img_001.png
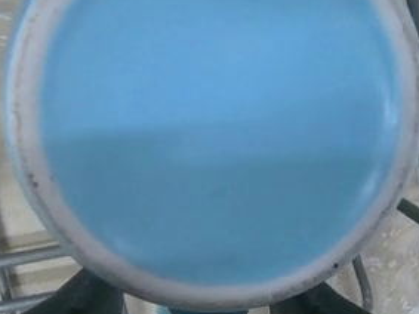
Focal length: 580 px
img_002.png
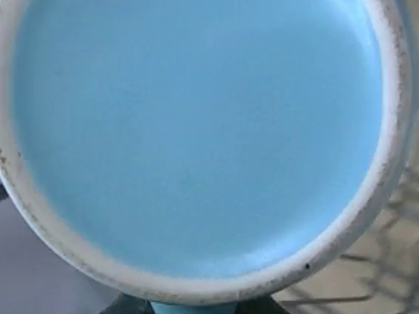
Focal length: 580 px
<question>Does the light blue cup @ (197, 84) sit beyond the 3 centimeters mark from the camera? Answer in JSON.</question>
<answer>{"result": true}</answer>
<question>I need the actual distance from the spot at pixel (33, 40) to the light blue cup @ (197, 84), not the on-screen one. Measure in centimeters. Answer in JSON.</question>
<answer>{"result_cm": 2.3}</answer>
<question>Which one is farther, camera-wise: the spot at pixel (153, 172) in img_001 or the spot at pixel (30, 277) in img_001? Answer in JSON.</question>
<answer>{"result": "spot at pixel (30, 277) in img_001"}</answer>
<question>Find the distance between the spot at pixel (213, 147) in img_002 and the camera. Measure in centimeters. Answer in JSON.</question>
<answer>{"result_cm": 7.9}</answer>
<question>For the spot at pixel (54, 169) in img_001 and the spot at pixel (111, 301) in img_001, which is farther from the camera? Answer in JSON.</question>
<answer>{"result": "spot at pixel (111, 301) in img_001"}</answer>
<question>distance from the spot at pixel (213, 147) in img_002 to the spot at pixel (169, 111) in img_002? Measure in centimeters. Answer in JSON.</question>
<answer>{"result_cm": 0.8}</answer>
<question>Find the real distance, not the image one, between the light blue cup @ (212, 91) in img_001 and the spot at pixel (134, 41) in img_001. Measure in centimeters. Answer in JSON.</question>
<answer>{"result_cm": 1.2}</answer>
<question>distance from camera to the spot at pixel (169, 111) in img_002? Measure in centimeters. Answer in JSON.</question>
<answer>{"result_cm": 7.9}</answer>
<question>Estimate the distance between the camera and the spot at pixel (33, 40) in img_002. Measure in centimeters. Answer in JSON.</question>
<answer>{"result_cm": 8.0}</answer>
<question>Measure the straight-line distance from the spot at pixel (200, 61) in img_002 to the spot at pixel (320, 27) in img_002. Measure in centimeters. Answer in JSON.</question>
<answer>{"result_cm": 1.6}</answer>
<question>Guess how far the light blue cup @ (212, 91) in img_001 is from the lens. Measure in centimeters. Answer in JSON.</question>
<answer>{"result_cm": 8.1}</answer>
